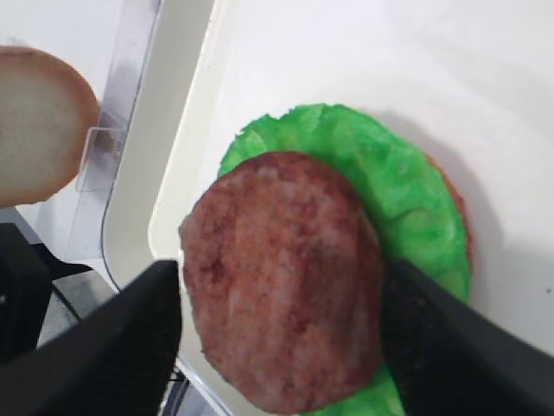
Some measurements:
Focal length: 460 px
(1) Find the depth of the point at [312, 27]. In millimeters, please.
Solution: 192 millimeters or so.
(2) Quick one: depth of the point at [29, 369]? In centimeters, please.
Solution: The camera is 7.1 centimeters from the point at [29, 369].
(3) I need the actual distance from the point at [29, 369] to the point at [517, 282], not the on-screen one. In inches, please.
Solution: It comes to 5.5 inches.
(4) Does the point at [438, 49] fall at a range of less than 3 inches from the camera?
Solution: Nope
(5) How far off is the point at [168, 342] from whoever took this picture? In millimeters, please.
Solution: Roughly 111 millimeters.
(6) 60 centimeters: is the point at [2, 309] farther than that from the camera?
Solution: Nope
